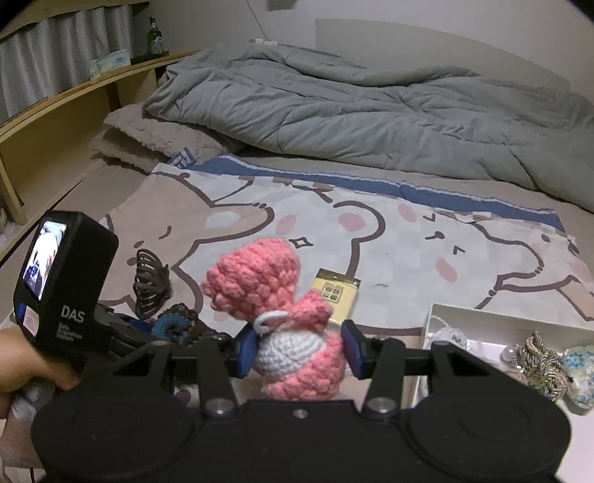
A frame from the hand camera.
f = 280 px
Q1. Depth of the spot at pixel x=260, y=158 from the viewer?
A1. 0.697 metres.

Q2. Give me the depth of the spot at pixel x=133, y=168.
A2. 0.687 metres.

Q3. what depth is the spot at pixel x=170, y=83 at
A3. 0.552 metres.

